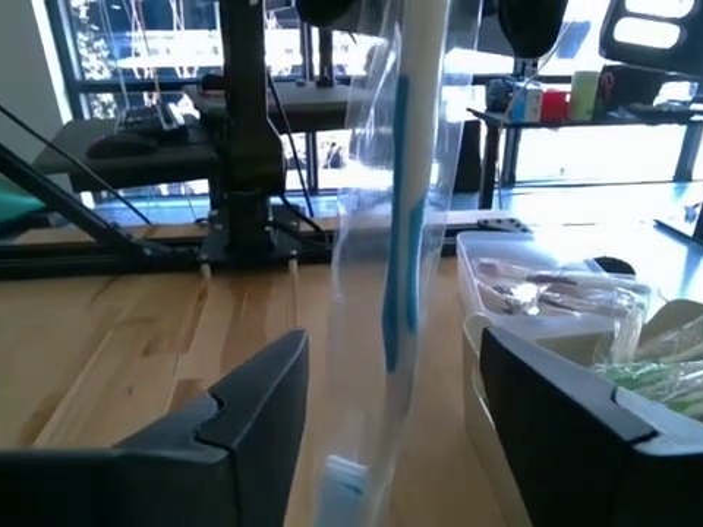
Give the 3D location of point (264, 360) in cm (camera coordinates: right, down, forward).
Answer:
(-1.6, 1.8, 8.6)

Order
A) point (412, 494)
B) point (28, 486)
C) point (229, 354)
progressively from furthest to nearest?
1. point (229, 354)
2. point (412, 494)
3. point (28, 486)

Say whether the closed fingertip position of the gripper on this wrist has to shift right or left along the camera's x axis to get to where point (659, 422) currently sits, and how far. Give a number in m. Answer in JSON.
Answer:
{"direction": "right", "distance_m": 0.030}

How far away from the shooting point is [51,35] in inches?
117.29

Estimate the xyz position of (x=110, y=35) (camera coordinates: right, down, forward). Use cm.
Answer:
(-155.9, -147.2, 308.0)

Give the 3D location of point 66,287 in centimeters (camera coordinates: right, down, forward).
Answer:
(-33.5, 2.8, 56.1)

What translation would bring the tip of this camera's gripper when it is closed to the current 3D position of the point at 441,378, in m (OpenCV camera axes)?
(0.064, 0.079, 0.293)

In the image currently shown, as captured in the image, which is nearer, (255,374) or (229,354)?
(255,374)

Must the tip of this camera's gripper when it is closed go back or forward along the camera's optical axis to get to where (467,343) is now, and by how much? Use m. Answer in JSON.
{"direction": "forward", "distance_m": 0.205}

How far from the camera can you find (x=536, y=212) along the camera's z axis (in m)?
3.258

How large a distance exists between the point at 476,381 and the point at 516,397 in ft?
0.758

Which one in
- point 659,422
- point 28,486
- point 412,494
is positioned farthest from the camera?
point 412,494

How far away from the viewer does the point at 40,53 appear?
2890mm

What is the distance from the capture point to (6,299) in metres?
0.536

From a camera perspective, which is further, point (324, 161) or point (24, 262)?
point (324, 161)

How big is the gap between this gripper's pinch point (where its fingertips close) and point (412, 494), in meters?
0.231

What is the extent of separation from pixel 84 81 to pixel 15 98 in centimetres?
42.3

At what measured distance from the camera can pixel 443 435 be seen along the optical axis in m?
0.345

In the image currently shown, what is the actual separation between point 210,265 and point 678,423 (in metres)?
0.566

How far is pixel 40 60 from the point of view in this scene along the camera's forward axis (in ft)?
9.523

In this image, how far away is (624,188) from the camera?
11.675 feet

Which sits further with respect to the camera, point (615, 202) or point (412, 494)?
point (615, 202)

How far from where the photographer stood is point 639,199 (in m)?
3.475

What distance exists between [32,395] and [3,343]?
10.7 centimetres

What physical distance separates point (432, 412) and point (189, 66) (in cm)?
335.8

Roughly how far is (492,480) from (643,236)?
309.7 centimetres

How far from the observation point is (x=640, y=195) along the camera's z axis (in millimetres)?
3485
